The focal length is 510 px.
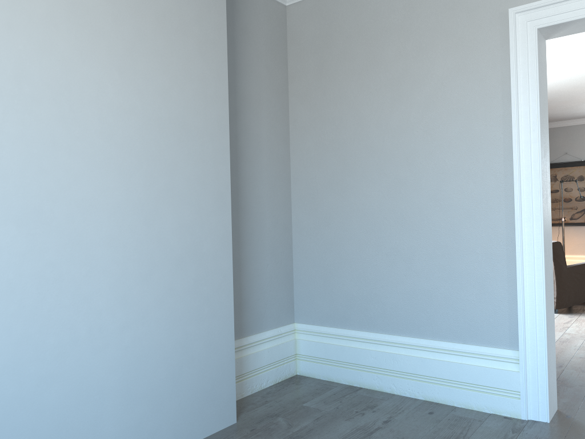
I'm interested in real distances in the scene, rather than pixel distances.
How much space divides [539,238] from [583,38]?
3111 millimetres

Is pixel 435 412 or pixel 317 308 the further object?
pixel 317 308

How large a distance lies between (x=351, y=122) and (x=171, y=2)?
1.39m

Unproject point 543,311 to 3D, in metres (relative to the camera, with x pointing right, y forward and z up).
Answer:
(1.32, 2.66, -0.50)

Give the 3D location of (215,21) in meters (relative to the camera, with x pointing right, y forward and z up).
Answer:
(-0.41, 2.71, 1.04)

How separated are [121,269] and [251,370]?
4.39 feet

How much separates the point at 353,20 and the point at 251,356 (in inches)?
90.1

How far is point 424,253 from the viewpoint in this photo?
307cm

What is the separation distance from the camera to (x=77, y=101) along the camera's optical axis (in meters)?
2.07

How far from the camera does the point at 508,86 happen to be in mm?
2766

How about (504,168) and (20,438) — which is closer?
(20,438)

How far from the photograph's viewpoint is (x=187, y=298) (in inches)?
98.6

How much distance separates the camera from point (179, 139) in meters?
2.49

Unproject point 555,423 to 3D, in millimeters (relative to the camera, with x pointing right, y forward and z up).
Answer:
(1364, 2632, -1078)

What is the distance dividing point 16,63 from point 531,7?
2.47 metres

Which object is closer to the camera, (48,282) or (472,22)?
(48,282)

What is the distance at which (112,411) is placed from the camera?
216 centimetres

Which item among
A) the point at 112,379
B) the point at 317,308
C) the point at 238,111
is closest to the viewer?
the point at 112,379

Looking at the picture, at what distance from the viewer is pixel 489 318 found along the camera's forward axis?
2.84 meters

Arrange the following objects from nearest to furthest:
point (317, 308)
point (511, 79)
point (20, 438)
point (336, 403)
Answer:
1. point (20, 438)
2. point (511, 79)
3. point (336, 403)
4. point (317, 308)

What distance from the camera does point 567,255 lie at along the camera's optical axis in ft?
29.6

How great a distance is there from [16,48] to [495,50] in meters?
2.36

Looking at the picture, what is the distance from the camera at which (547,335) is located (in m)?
2.66
